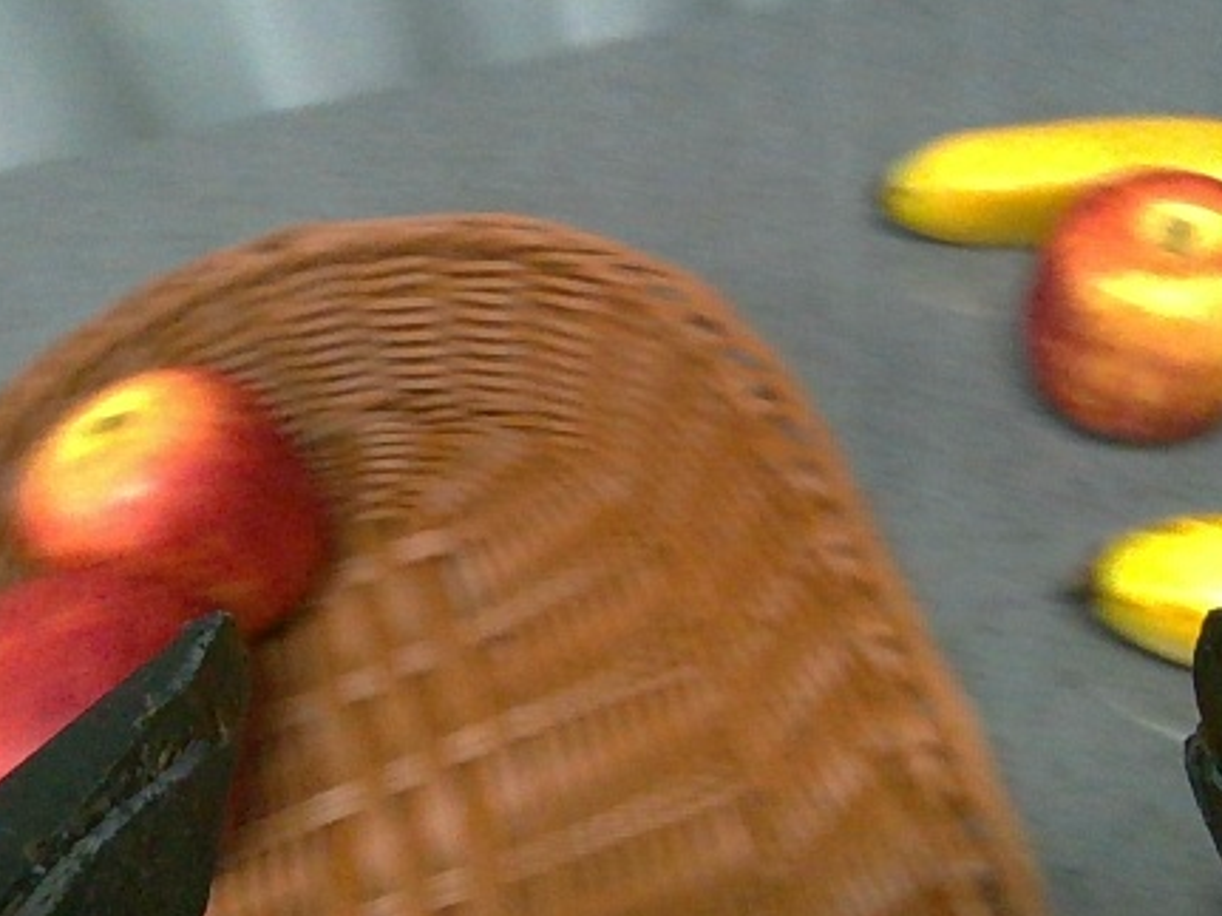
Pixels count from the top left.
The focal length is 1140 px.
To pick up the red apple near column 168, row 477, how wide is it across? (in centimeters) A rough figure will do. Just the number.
8

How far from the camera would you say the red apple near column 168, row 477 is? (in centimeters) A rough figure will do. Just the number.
27

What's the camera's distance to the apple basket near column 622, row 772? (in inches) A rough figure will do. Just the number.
11

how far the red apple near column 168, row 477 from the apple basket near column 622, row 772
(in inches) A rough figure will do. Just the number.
5

